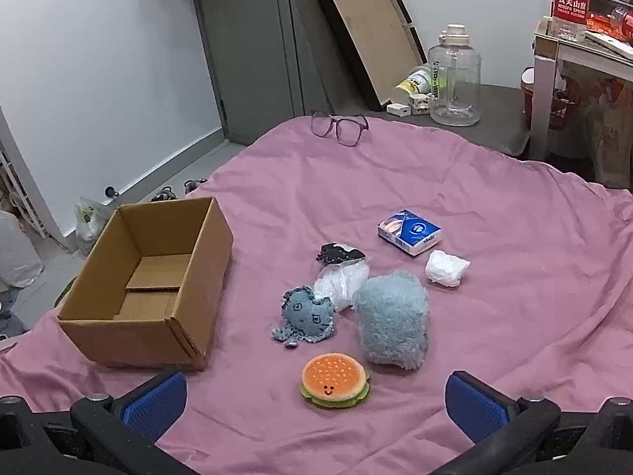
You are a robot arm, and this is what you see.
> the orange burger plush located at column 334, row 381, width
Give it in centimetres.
Around 6.3 cm, I'd say.
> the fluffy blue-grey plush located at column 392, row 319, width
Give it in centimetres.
Around 6.6 cm, I'd say.
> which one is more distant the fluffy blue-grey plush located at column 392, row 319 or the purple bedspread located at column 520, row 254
My answer is the purple bedspread.
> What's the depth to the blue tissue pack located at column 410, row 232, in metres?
Looks like 0.508 m.
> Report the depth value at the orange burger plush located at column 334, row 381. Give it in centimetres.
It's about 36.0 cm away.
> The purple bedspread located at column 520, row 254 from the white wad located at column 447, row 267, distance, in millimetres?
Just about 123 mm.
